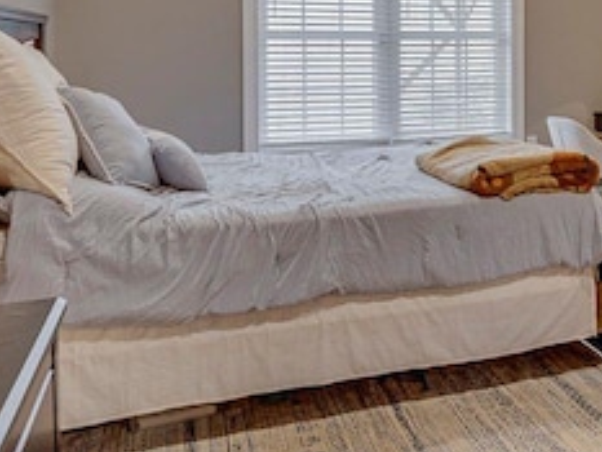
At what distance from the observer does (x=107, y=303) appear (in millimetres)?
2429

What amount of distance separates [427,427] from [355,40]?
3.13 meters

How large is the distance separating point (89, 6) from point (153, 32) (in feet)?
1.17

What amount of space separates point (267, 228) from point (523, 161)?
0.87 metres

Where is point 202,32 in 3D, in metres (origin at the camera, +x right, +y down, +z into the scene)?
(-0.55, -1.16, 4.90)

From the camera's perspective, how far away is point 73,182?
8.17 feet

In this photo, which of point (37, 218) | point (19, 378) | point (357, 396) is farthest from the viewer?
point (357, 396)

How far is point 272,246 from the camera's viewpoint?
2461mm

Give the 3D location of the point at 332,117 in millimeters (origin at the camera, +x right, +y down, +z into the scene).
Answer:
(217, -699, 5138)

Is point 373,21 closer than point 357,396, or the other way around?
point 357,396

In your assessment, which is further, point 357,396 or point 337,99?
point 337,99

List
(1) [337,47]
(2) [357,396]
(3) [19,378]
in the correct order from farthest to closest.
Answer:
(1) [337,47], (2) [357,396], (3) [19,378]

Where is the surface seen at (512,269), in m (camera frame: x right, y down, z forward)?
(0.71, 0.15, 2.60)

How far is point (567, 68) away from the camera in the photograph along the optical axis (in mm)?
5267

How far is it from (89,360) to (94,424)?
22cm

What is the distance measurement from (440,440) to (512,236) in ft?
2.22

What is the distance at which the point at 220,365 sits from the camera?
255 cm

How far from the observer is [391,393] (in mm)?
2793

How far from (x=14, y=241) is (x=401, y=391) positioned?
1282mm

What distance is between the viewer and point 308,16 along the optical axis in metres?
4.99

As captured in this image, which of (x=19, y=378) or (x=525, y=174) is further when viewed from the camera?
(x=525, y=174)

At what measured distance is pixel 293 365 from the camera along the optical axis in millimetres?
2579

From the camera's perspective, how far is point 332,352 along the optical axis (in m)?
2.58
